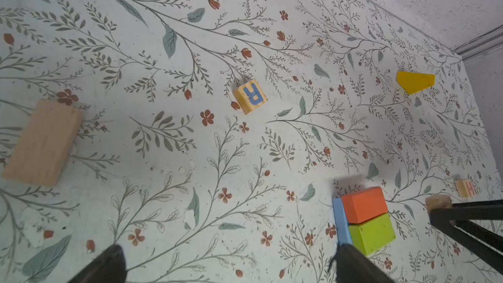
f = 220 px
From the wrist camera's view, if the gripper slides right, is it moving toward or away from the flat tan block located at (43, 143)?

away from

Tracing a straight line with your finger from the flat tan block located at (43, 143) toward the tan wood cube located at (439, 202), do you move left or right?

right

